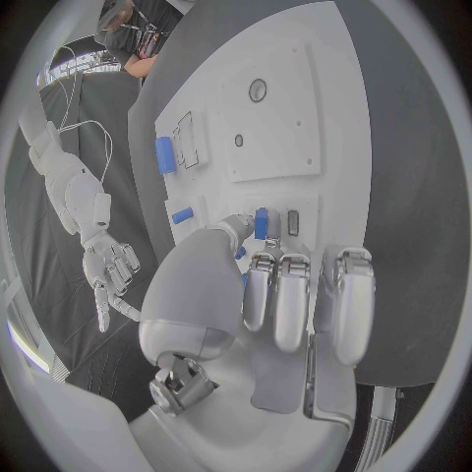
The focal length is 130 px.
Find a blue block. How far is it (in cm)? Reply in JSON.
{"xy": [164, 152], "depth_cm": 20.1}
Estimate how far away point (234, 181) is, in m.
0.15
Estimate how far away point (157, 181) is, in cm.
32.2
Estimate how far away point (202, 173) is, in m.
0.19
